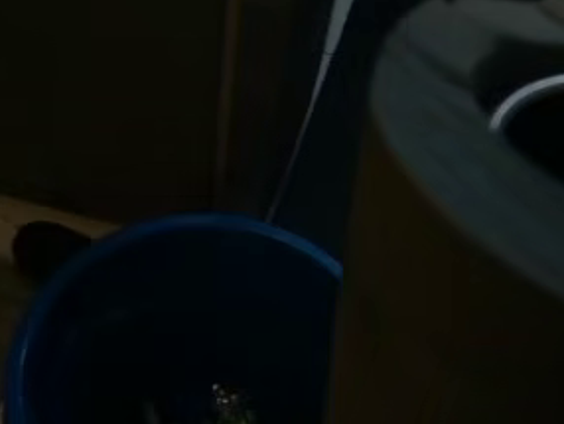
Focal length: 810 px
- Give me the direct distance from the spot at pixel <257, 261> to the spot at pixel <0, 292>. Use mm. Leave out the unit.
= 365
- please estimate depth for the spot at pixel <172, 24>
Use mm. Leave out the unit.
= 682
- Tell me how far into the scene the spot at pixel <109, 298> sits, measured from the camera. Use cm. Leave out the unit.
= 64.0
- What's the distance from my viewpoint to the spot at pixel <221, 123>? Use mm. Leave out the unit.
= 754
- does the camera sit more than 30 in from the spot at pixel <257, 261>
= no
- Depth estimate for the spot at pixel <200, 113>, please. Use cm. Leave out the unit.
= 75.3
